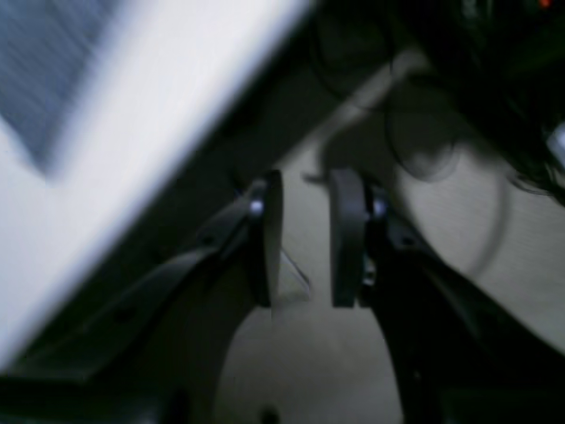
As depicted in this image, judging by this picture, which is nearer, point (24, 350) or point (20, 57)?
point (20, 57)

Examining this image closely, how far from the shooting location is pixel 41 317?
0.260m

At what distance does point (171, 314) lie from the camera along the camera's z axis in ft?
0.211

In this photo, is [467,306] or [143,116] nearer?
[467,306]

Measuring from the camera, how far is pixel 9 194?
0.228 meters

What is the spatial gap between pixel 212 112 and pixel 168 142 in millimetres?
30

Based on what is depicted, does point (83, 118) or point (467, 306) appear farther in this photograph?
point (83, 118)

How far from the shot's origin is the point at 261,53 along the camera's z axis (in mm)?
132

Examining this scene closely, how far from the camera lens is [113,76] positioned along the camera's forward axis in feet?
0.540

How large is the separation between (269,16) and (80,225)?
0.545ft

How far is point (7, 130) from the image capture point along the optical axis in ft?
0.686

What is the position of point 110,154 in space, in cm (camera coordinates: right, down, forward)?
(-9.0, -3.1, 18.1)

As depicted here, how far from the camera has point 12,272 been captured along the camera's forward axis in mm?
256

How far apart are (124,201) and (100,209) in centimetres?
2.1

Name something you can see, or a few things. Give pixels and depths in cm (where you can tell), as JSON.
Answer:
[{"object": "T-shirt", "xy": [20, 64], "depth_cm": 18.9}, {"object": "pale floor", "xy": [549, 295]}]

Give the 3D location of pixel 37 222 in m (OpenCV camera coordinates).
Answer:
(-0.159, 0.007, 0.225)

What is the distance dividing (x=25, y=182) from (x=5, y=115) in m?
0.041

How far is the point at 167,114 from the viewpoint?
0.158 metres
